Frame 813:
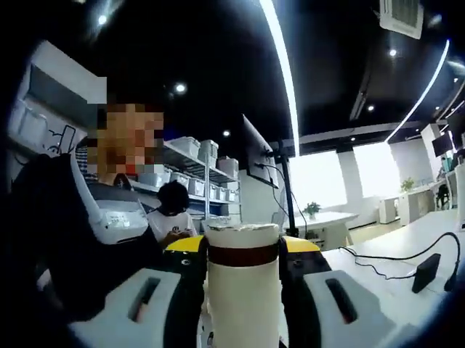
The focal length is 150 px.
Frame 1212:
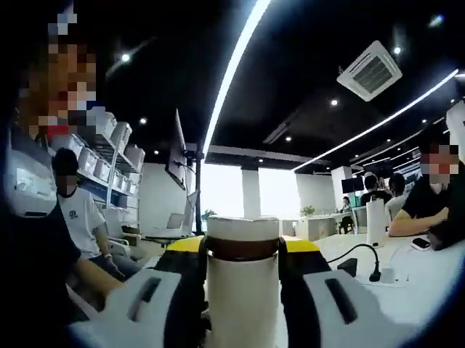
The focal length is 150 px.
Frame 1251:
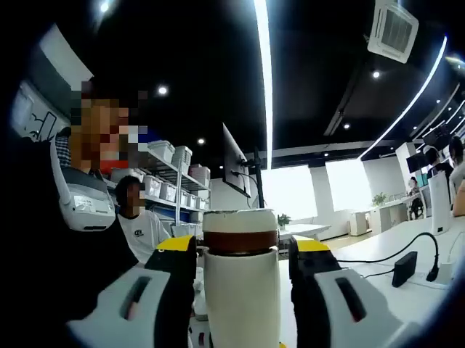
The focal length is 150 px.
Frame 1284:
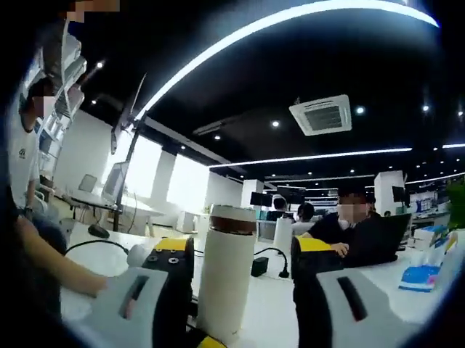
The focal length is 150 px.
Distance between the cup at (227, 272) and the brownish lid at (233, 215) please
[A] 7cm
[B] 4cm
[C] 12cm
A
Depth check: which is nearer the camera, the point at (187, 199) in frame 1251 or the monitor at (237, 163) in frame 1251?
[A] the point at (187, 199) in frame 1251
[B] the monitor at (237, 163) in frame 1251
B
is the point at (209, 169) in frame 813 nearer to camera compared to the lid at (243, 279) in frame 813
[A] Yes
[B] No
B
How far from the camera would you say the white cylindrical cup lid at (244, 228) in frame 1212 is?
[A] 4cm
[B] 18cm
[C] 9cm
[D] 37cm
C
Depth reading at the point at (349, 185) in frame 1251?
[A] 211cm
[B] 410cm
B
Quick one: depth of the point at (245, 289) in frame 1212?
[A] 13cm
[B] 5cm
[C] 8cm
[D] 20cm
C
